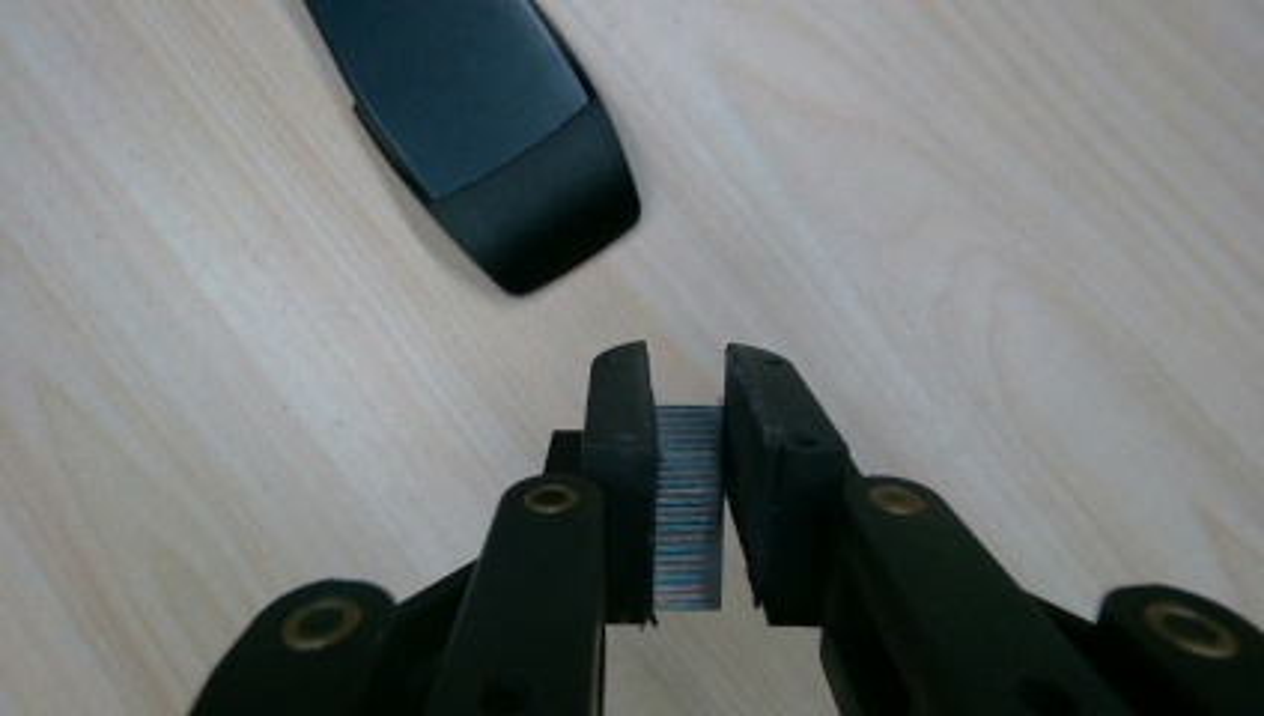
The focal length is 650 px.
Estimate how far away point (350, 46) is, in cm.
14.9
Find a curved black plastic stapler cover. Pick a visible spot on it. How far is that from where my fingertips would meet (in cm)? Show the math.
Where the fingertips would meet: pixel (682, 395), depth ≈ 11.2 cm
Curved black plastic stapler cover: pixel (481, 111), depth ≈ 14.6 cm
Ahead = object depth - fingertip depth = 14.6 - 11.2 = 3.4 cm
Right of the fingertips ≈ -4.3 cm
Down from the fingertips ≈ -6.2 cm
Distance = √(ahead² + right² + down²) = √(3.4² + (-4.3)² + (-6.2)²) = 8.3 cm
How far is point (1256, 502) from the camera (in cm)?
15.1
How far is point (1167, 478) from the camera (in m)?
0.15
